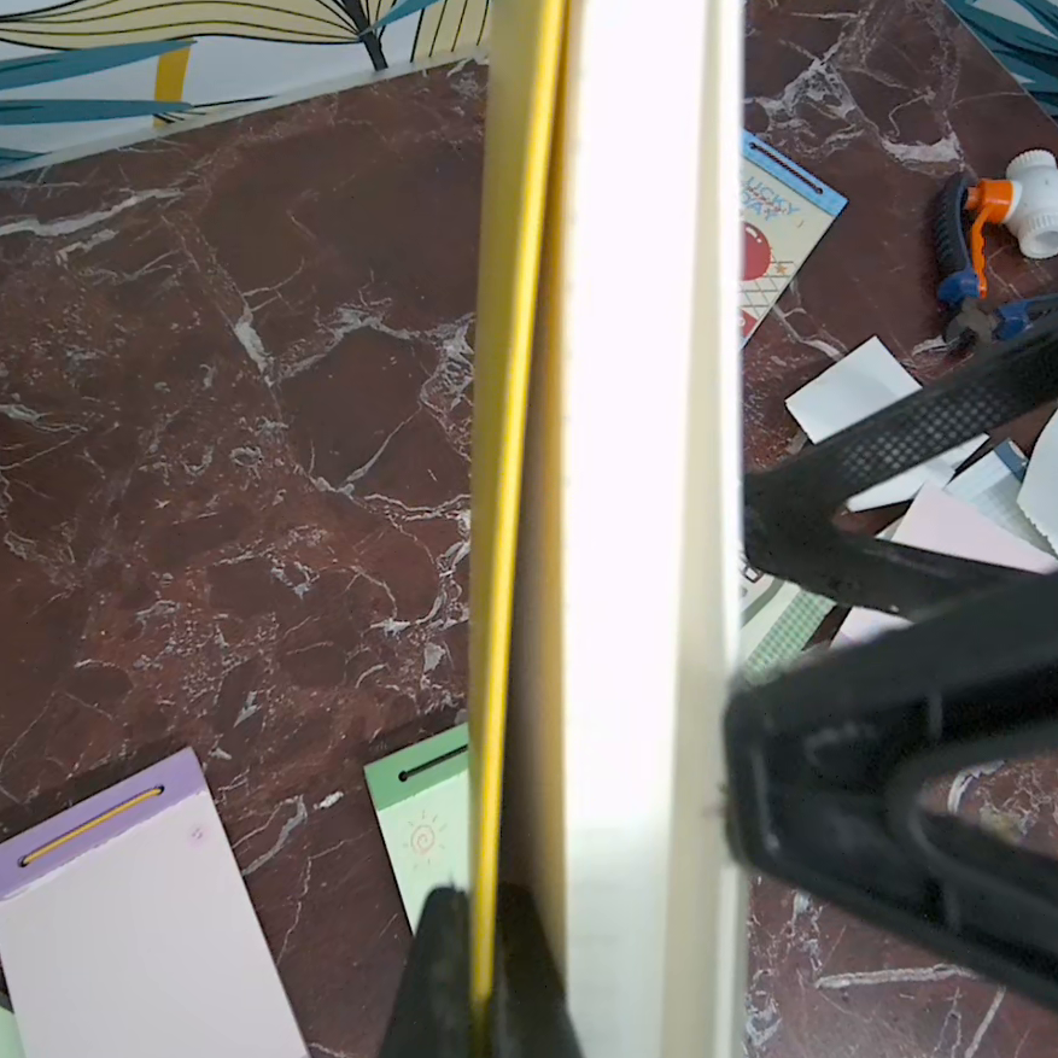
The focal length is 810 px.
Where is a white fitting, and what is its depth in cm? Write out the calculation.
Pixel: (1042, 211)
Edge pixels: (1037, 260), (1043, 150)
Apparent span = sqrt((1043 - 1037)^2 + (260 - 150)^2) = 110 px
Actual span ≈ 7.7 cm
Distance from the camera = focal length * actual span / apparent span = 810 * 7.7 / 110 = 56.7 cm
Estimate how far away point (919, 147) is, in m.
0.617
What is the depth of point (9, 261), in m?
0.477
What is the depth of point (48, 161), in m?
0.524
